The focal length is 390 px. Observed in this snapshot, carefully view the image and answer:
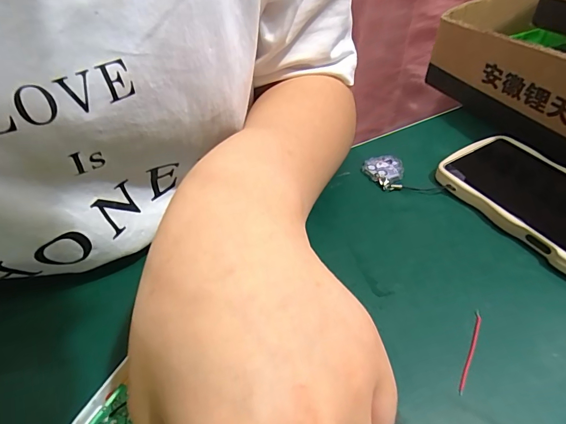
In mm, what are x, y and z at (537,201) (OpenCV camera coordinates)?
(230, -10, 349)

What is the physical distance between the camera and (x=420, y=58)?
18.82 inches

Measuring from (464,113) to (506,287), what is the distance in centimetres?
19.6

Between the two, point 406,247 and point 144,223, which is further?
point 406,247

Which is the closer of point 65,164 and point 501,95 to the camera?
point 65,164

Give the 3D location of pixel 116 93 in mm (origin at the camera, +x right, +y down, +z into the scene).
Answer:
(-76, -54, 176)

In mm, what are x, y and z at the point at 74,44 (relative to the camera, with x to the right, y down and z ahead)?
(-90, -72, 166)

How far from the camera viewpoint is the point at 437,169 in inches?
11.80

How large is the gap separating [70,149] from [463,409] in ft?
0.735

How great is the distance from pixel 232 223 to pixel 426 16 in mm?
439

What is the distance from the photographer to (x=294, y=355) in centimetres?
10.9

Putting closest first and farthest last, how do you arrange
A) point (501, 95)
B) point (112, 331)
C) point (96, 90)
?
point (96, 90)
point (112, 331)
point (501, 95)

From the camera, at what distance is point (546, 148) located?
12.06 inches

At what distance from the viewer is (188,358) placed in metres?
0.107

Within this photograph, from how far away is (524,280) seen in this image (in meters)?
0.239

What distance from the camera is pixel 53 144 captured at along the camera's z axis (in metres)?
0.173

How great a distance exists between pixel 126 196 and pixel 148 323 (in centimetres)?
12.8

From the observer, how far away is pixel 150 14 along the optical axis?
17.2 centimetres

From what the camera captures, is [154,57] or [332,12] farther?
[332,12]

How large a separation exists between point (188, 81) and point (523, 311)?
22.9 centimetres

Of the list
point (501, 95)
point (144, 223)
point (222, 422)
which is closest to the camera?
point (222, 422)

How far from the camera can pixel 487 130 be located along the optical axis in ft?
1.145

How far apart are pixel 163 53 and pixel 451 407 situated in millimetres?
219
